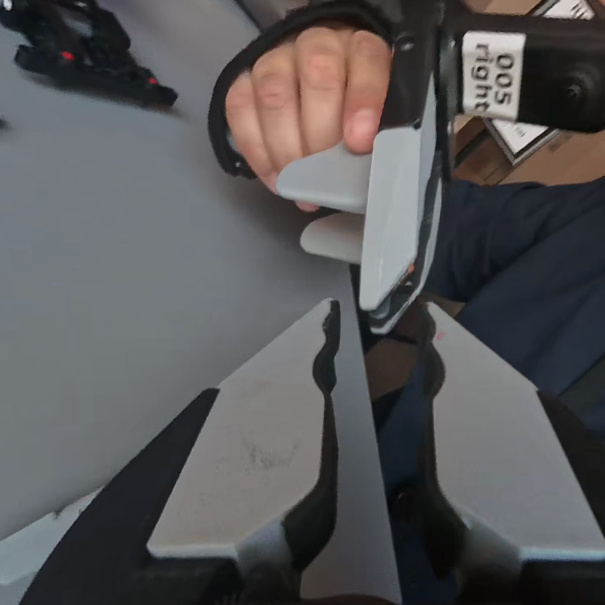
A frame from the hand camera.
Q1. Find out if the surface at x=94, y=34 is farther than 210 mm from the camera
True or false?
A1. true

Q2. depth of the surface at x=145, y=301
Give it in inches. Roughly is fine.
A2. 8 in

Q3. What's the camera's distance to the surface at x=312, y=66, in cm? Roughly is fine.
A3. 19 cm

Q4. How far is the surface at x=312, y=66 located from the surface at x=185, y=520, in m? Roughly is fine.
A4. 0.18 m

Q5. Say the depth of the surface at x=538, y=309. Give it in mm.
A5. 307 mm

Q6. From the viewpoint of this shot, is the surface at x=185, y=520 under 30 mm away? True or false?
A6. false

